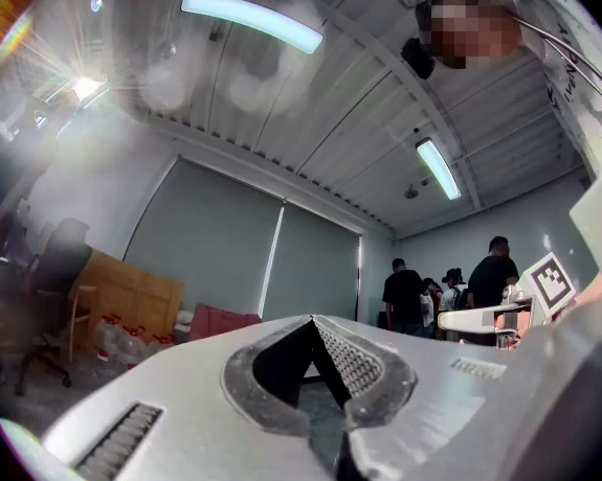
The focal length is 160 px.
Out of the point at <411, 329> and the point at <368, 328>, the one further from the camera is the point at <411, 329>.
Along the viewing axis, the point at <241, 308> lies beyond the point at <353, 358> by 1.67 m.
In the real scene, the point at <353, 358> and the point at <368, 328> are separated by 0.02 m, point to point.
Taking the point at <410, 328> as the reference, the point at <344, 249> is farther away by 1.50 m.
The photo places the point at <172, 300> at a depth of 1.21 m.
